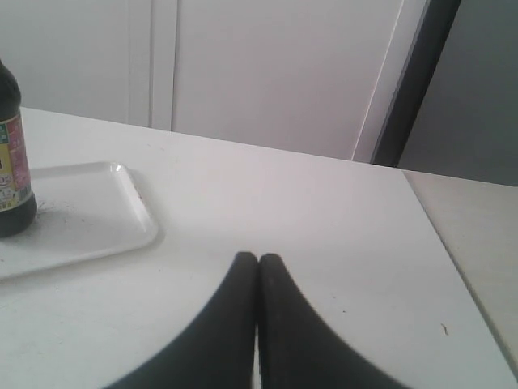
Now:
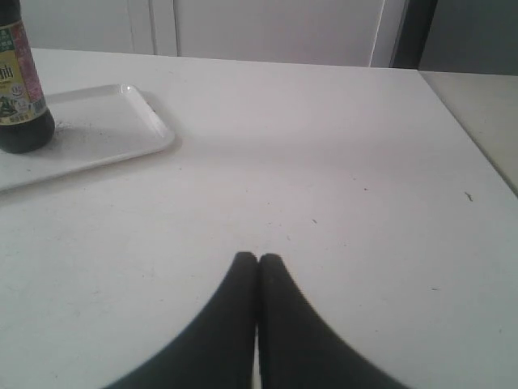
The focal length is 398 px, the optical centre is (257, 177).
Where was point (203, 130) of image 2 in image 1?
[187, 224]
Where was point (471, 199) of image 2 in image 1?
[447, 333]
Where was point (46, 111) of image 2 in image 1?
[30, 197]
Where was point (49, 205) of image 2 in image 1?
[18, 307]
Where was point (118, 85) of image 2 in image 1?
[108, 163]
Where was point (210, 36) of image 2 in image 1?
[205, 102]
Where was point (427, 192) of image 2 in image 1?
[404, 319]
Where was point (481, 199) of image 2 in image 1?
[456, 333]
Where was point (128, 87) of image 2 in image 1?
[118, 167]
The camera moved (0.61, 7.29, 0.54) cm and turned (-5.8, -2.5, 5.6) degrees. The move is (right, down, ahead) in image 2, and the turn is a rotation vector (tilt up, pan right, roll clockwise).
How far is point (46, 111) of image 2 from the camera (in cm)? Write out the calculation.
Match in image 1: (30, 197)
Lens distortion: small
Without the rotation = (30, 197) rotated by (5.8, 2.5, -5.6) degrees = (54, 177)
Parallax in y = 177 - 111 = 66 px
Pixels from centre = 177 - 177 = 0 px
Depth = (focal length * move down - pixels from centre * move ahead) / parallax = (398 * 7.29 - 0 * 0.54) / 66 = (2901.42 - 0) / 66 = 2901.42 / 66 = 44.0 cm
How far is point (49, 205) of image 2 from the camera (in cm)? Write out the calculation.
Match in image 1: (18, 307)
Lens distortion: small
Without the rotation = (18, 307) rotated by (5.8, 2.5, -5.6) degrees = (59, 282)
Parallax in y = 282 - 205 = 77 px
Pixels from centre = 282 - 177 = 105 px
Depth = (focal length * move down - pixels from centre * move ahead) / parallax = (398 * 7.29 - 105 * 0.54) / 77 = (2901.42 - 56.7) / 77 = 2844.72 / 77 = 36.9 cm
